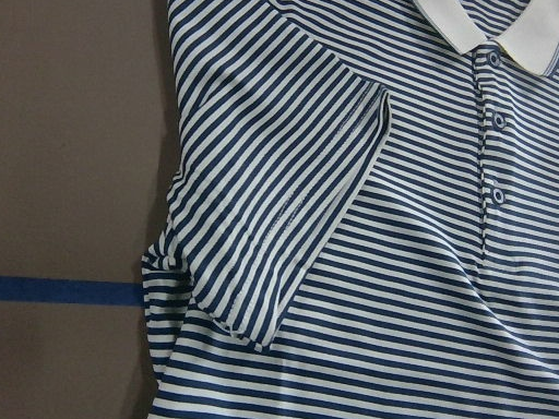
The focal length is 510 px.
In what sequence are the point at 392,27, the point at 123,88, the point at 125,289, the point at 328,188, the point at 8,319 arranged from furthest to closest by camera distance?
the point at 392,27 → the point at 328,188 → the point at 123,88 → the point at 125,289 → the point at 8,319

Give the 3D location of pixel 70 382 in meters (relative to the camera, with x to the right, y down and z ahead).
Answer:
(-0.087, 0.072, 0.212)

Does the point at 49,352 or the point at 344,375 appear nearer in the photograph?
the point at 49,352

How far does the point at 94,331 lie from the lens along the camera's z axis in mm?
220

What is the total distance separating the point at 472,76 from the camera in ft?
1.14

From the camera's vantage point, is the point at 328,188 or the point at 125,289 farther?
the point at 328,188

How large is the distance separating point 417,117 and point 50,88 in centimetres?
21.2

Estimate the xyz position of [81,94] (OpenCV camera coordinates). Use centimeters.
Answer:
(-9.6, -5.6, 24.4)

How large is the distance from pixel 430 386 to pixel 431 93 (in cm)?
18.0

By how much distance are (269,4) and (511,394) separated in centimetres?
26.0

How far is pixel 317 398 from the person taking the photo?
24.7 cm

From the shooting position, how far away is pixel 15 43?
23.7 centimetres

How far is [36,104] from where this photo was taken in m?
0.23

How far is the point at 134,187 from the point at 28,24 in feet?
0.31

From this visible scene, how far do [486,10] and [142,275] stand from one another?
31.4 centimetres

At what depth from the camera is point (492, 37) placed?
14.57 inches

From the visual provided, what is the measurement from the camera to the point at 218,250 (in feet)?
0.76

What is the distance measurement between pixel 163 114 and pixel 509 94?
237mm

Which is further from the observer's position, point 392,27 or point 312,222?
point 392,27

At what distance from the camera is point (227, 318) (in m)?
0.23

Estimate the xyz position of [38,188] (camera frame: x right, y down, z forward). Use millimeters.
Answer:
(-108, -10, 225)

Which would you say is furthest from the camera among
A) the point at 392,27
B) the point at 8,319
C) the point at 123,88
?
the point at 392,27

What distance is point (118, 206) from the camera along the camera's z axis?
23.7 centimetres
